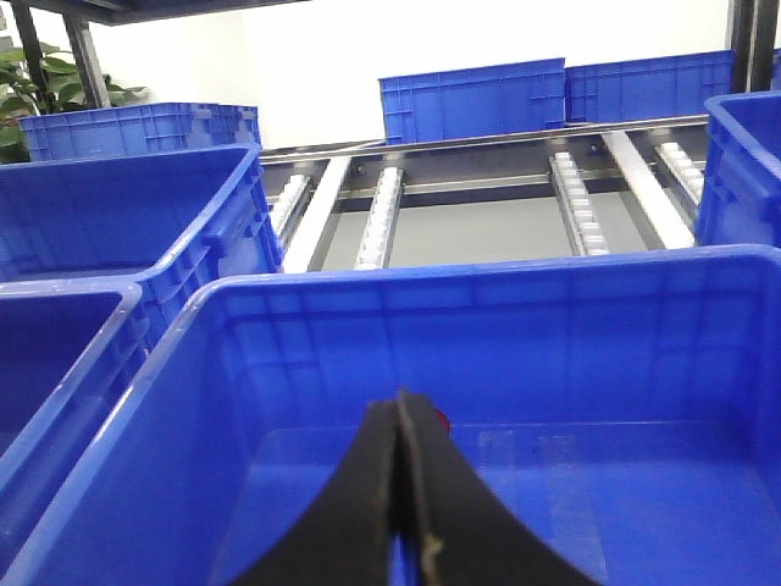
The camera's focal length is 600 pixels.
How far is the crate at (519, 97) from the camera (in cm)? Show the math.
Actual size: about 39.0 cm
Edges: (384, 113), (562, 92)
Apparent size = sqrt((562 - 384)^2 + (113 - 92)^2) = 179 px
Depth = focal length * actual size / apparent size = 600 * 39.0 / 179 = 130.7 cm
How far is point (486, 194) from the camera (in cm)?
103.4
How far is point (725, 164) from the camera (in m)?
0.59
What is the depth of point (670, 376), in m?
0.46
